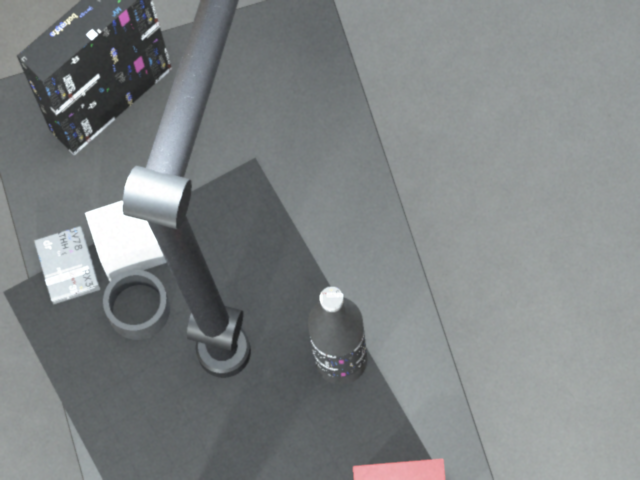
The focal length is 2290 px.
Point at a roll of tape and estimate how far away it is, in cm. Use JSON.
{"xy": [126, 283], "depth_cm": 335.7}
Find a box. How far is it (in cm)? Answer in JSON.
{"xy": [123, 241], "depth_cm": 330.0}
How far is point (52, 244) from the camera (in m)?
3.377
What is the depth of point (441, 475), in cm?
319.5
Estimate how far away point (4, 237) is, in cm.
430.3
